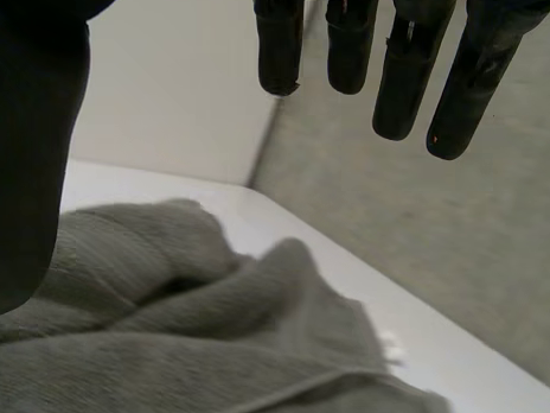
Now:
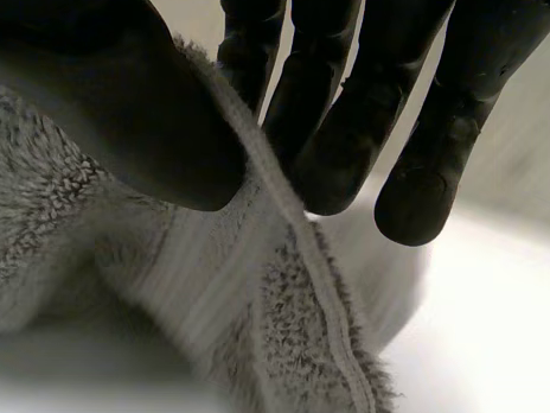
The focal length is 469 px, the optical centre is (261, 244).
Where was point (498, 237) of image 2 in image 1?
out of view
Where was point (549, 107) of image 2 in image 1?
out of view
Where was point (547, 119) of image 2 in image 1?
out of view
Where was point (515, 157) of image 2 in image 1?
out of view
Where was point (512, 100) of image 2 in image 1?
out of view
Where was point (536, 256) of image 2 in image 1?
out of view
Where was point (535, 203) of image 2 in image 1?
out of view
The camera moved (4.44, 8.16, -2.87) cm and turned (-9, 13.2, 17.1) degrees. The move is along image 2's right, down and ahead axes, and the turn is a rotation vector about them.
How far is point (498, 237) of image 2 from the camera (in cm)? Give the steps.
Match in image 1: out of view, so can't triangulate
Estimated depth ≈ 50.6 cm
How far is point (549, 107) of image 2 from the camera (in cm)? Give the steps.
Match in image 1: out of view, so can't triangulate
Estimated depth ≈ 53.4 cm
